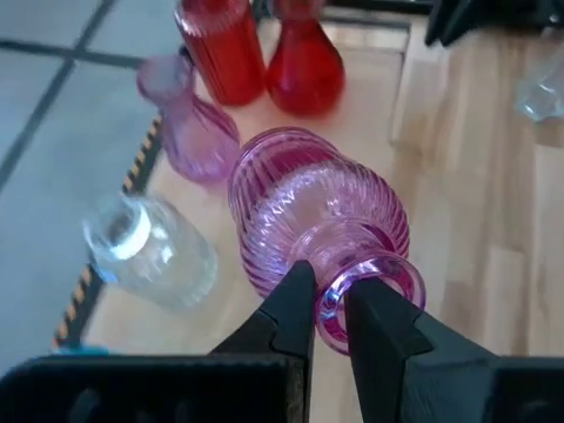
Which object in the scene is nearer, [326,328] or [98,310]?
[326,328]

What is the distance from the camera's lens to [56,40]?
6.591 ft

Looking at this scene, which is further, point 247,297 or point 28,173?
point 28,173

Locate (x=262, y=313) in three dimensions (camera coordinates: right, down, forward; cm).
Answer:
(-0.4, 2.0, 7.5)

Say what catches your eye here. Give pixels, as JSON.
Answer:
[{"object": "clear vase", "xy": [149, 249]}, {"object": "ribbed pink glass vase", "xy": [314, 223]}]

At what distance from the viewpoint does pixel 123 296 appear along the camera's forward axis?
298mm

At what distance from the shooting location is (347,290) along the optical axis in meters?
0.10

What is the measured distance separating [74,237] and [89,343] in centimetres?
135.9

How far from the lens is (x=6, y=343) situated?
52.84 inches

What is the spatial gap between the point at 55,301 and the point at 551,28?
1.58 metres

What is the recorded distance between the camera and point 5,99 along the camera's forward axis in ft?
6.14

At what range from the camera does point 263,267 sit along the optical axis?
127 millimetres

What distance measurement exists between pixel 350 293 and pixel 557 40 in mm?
618

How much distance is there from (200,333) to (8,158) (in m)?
1.85

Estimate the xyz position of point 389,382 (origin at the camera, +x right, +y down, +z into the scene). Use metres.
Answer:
(0.020, 0.032, 0.071)

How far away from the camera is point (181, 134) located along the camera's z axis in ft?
0.88

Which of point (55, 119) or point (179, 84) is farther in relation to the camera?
point (55, 119)

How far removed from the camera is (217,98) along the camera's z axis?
1.150 ft
